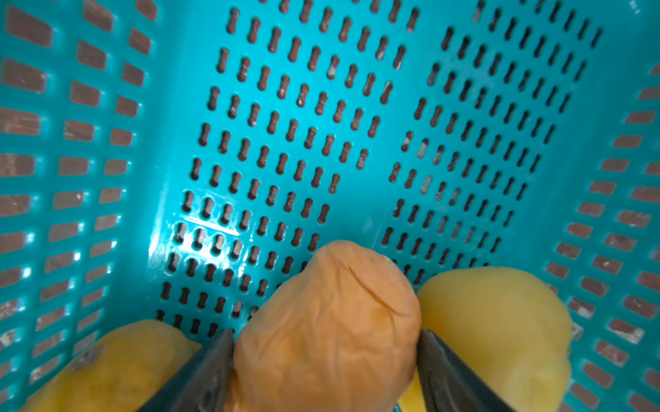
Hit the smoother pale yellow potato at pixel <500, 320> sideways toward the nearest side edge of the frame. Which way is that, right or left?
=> right
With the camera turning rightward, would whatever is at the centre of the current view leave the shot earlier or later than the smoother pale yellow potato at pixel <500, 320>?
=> earlier
